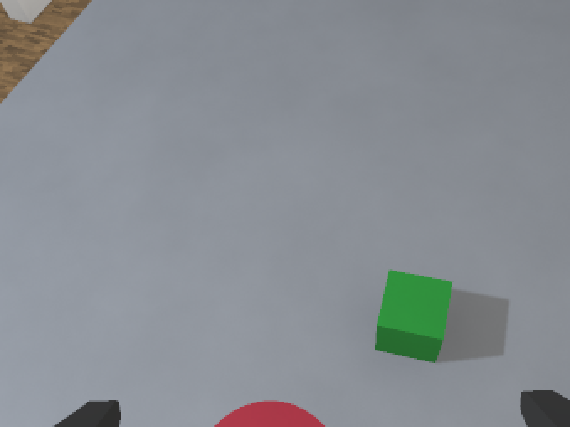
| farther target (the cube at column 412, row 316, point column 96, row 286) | point column 96, row 286 |
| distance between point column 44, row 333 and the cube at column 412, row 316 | 18 cm |
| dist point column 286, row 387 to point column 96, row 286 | 12 cm |
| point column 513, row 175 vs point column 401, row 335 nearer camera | point column 401, row 335 |
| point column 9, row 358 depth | 28 cm |
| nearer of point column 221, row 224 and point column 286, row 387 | point column 286, row 387 |
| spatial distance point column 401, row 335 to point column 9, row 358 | 19 cm |
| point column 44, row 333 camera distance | 29 cm |
